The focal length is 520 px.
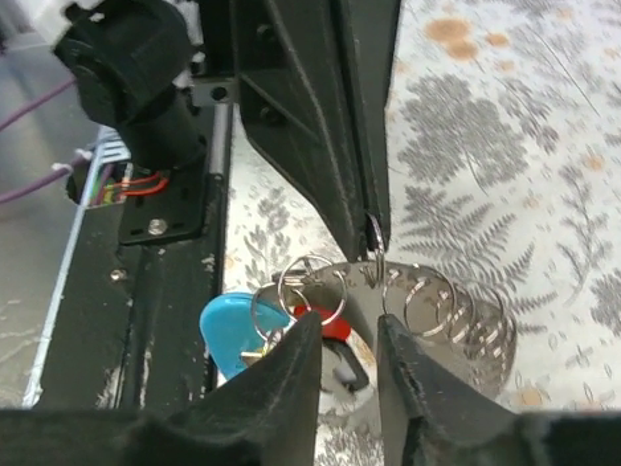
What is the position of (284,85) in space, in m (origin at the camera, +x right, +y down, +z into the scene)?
(-0.009, -0.050, 0.181)

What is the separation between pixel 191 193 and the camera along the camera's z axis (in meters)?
0.45

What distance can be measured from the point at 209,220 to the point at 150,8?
0.16m

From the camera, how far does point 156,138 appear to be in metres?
0.44

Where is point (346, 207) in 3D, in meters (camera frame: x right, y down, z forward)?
(0.010, -0.007, 0.150)

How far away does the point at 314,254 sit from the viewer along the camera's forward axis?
392 millimetres

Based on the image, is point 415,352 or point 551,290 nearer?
point 415,352

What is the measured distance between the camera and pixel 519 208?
1.257 feet

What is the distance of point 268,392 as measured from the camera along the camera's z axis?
0.290 ft

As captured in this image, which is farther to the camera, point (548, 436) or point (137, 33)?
point (137, 33)

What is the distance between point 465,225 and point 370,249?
0.25m

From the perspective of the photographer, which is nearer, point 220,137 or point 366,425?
point 366,425

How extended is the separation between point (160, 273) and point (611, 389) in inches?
12.69

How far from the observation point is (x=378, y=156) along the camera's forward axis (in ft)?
0.50

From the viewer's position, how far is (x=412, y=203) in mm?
406

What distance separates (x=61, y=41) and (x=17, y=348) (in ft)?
0.71

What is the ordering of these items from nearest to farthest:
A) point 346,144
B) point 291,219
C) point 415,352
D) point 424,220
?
point 415,352, point 346,144, point 424,220, point 291,219

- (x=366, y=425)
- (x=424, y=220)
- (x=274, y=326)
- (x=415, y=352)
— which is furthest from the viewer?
(x=424, y=220)

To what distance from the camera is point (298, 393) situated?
4.01 inches

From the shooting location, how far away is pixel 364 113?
15.0cm

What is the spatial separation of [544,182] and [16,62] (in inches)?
24.23

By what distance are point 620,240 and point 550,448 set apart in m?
0.37

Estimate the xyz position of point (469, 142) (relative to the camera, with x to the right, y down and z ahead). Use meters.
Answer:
(0.135, -0.077, 0.435)
